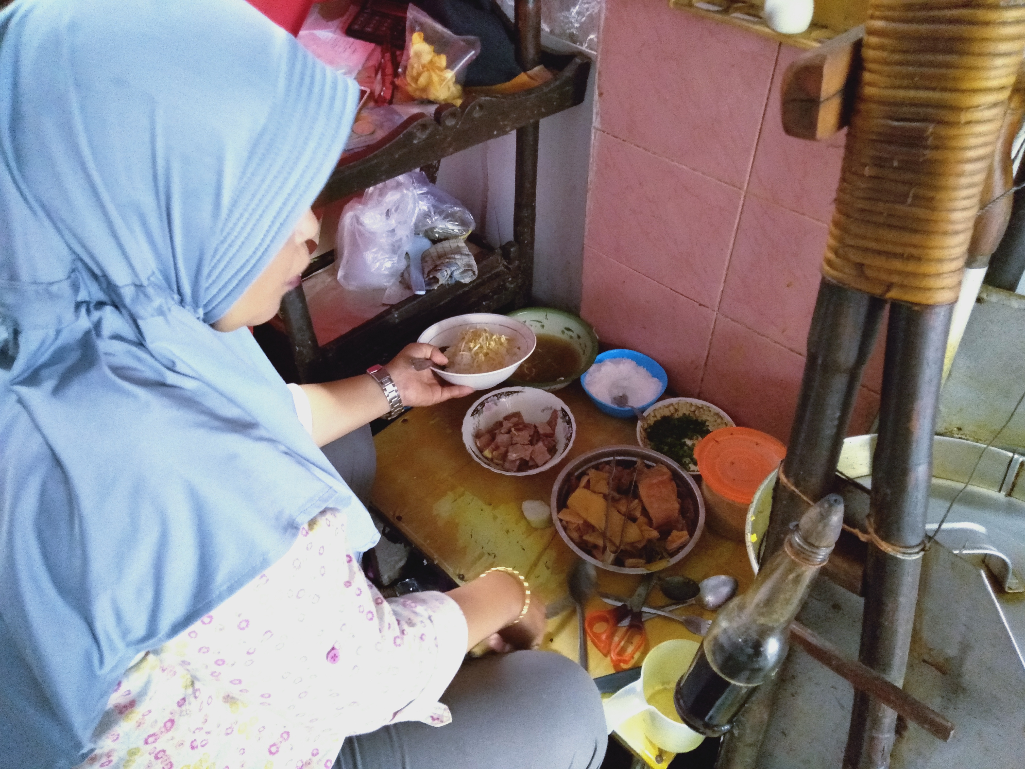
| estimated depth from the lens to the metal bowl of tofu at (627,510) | 116.6 centimeters |
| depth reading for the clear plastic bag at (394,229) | 134.3 centimeters |
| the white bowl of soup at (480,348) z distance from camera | 127.5 centimeters |
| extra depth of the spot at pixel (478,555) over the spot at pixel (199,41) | 51.6 centimeters |
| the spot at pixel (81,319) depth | 66.9 centimeters |
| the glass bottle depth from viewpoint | 70.5 centimeters |
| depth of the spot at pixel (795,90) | 58.8 centimeters |
